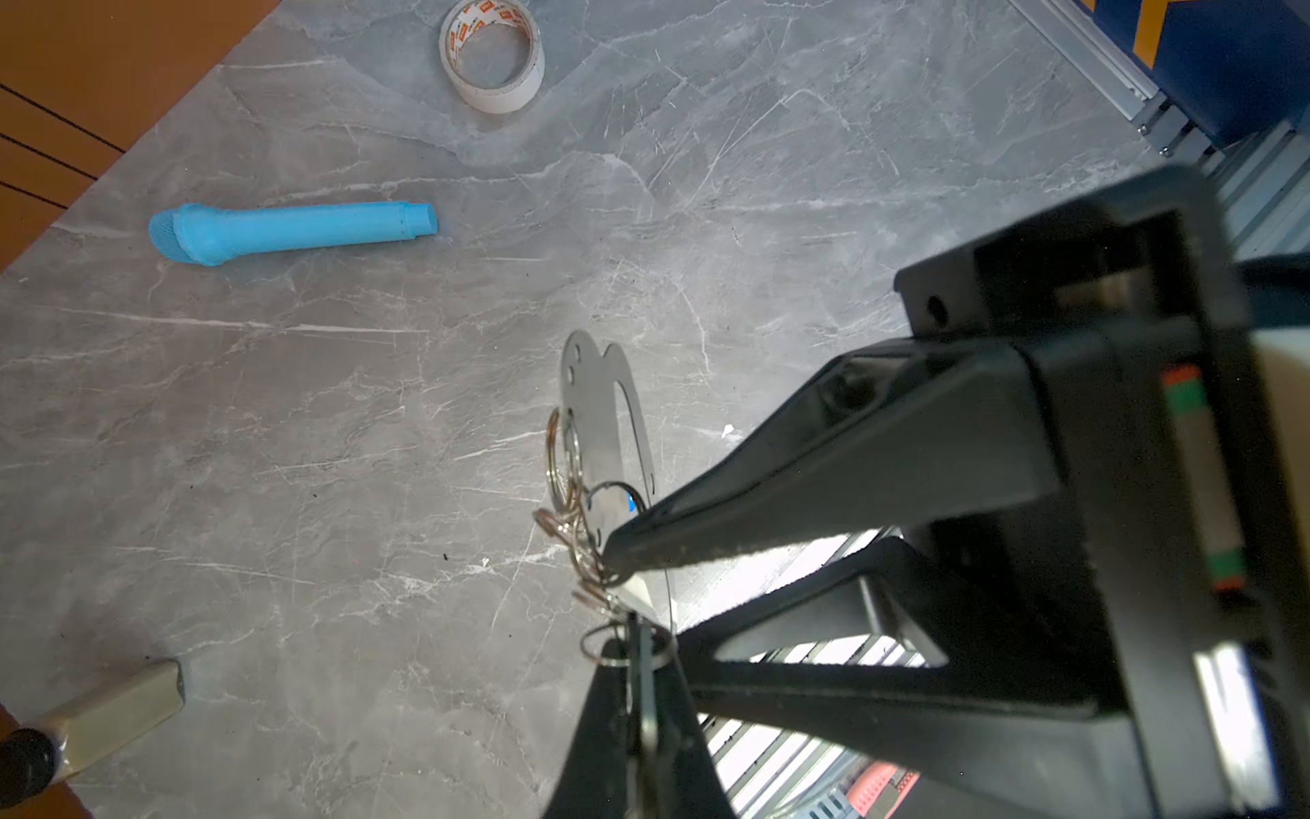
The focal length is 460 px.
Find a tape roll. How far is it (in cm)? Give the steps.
Position in the image: (488, 56)
Opposite edges: (441, 56), (543, 56)
Size in the image = 543 − 441 = 102 px
Physical size ≈ 9.6 cm
Depth = focal length × physical size / size in the image = 460 × 9.6 / 102 = 43.3 cm
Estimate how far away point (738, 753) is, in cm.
41.3
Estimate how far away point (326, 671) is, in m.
0.415
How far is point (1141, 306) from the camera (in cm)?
6.5
